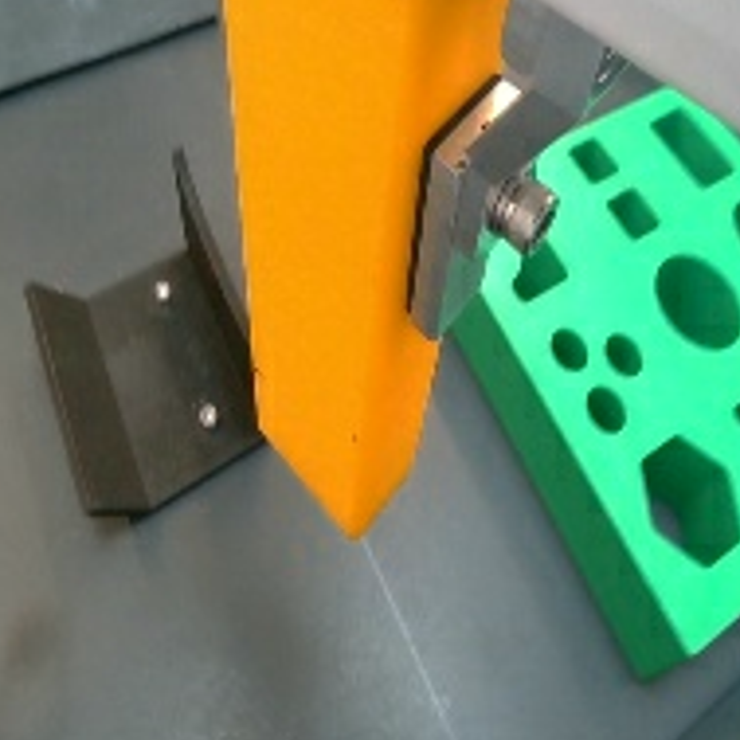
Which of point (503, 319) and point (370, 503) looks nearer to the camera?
point (370, 503)

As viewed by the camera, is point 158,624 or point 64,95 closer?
point 158,624

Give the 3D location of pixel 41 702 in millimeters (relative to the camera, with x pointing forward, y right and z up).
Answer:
(296, -163, -124)

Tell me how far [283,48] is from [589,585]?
303mm

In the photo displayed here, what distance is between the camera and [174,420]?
353mm

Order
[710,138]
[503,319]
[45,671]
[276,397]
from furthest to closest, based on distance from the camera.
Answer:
[710,138] > [503,319] > [45,671] > [276,397]

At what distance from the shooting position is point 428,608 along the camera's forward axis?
13.30 inches

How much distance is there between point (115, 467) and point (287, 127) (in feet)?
0.799

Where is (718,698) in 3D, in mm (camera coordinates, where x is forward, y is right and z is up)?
(339, 182, -129)

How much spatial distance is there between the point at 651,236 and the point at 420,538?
0.674ft

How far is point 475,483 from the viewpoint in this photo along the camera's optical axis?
0.370m

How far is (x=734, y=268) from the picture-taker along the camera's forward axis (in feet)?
1.285

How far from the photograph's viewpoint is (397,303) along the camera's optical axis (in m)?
0.145

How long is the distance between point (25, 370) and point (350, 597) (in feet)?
0.730

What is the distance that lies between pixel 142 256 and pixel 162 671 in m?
0.203

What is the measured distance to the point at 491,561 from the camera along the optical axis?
1.156 ft

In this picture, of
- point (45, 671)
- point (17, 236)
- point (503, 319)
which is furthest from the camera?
point (17, 236)

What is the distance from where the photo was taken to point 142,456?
343 millimetres

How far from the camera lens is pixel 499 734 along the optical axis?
319 mm

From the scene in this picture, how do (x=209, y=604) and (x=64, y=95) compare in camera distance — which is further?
(x=64, y=95)

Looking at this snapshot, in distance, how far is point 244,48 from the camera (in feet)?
0.412

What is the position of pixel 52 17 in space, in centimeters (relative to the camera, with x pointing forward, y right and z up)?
(44.6, -24.7, 20.6)

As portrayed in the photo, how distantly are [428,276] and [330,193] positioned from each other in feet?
0.083
